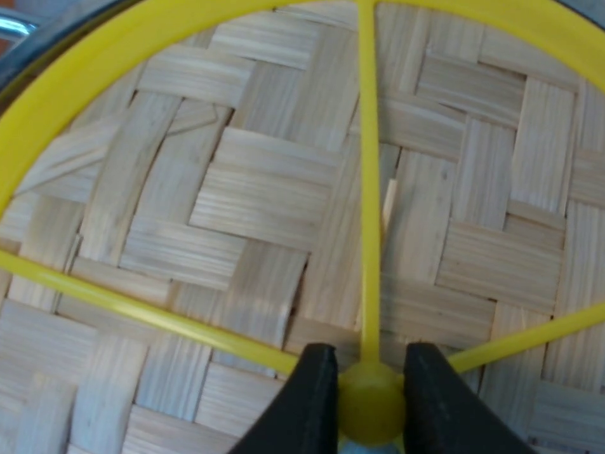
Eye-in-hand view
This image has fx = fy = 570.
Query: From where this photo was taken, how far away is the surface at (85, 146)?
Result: 0.129 meters
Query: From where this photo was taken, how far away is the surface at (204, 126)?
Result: 0.128 meters
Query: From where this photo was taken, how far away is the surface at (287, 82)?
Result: 0.130 meters
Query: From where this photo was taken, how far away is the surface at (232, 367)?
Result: 0.121 meters
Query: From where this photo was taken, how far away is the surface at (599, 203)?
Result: 0.121 meters
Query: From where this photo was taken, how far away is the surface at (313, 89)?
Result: 0.128 meters
